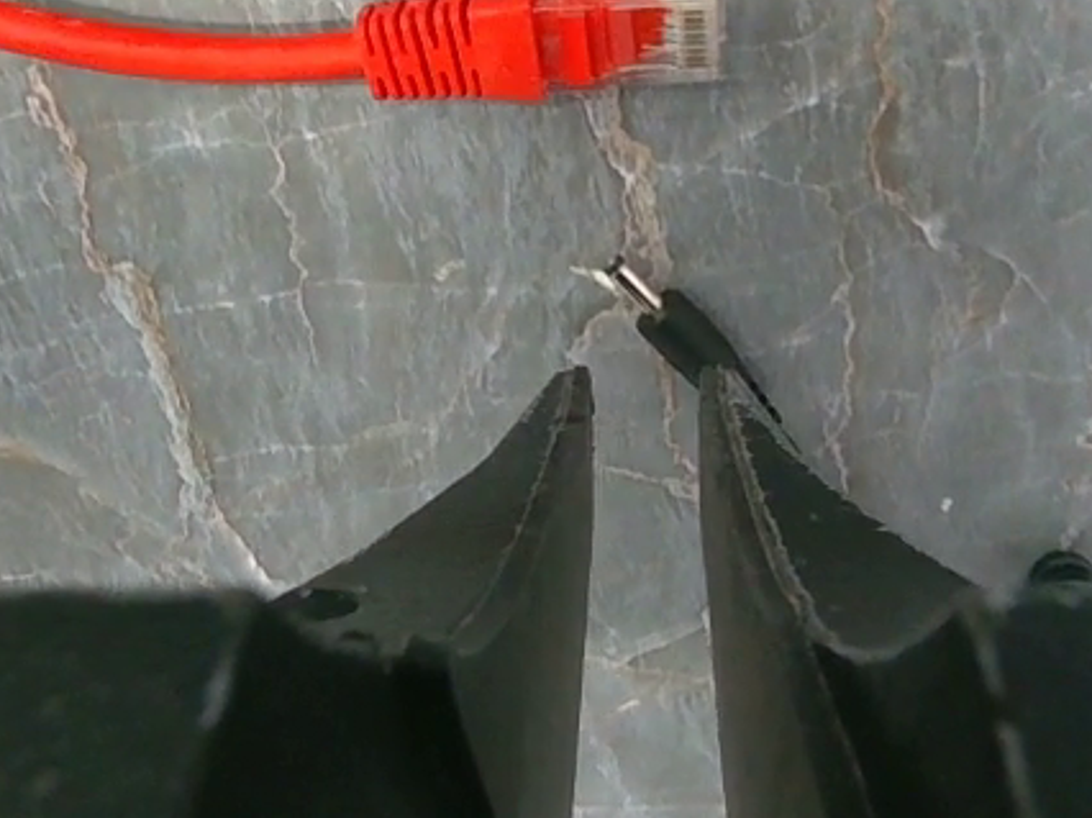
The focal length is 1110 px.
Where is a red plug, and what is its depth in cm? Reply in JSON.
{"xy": [498, 39], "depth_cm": 12.9}
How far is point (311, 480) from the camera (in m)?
0.168
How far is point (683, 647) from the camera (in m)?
0.187
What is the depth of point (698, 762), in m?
0.200
